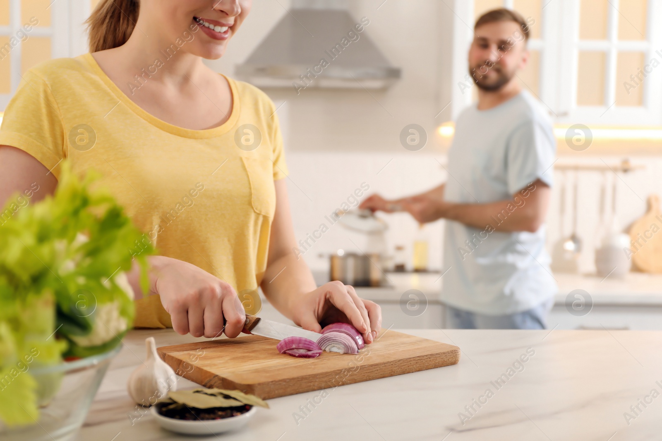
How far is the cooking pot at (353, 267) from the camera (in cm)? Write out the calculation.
Edge pixels: (330, 269), (382, 270)
Real span: about 21.0 cm
Span in pixels = sqrt((382 - 330)^2 + (270 - 269)^2) = 52 px
Focal length: about 550 px
Depth = focal length * real span / span in pixels = 550 * 21.0 / 52 = 222.1 cm
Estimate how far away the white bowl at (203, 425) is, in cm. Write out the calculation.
Edge pixels: (150, 412), (253, 415)
Real span: about 9.0 cm
Span in pixels = sqrt((253 - 150)^2 + (415 - 412)^2) = 103 px
Depth = focal length * real span / span in pixels = 550 * 9.0 / 103 = 48.1 cm
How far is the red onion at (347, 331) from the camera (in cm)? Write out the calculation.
Edge pixels: (323, 328), (364, 345)
Real span: about 6.3 cm
Span in pixels = sqrt((364 - 323)^2 + (345 - 328)^2) = 44 px
Depth = focal length * real span / span in pixels = 550 * 6.3 / 44 = 78.8 cm
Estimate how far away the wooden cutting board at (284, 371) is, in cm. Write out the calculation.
Edge pixels: (172, 368), (460, 356)
Real span: about 36.3 cm
Span in pixels = sqrt((460 - 172)^2 + (368 - 356)^2) = 288 px
Depth = focal length * real span / span in pixels = 550 * 36.3 / 288 = 69.3 cm
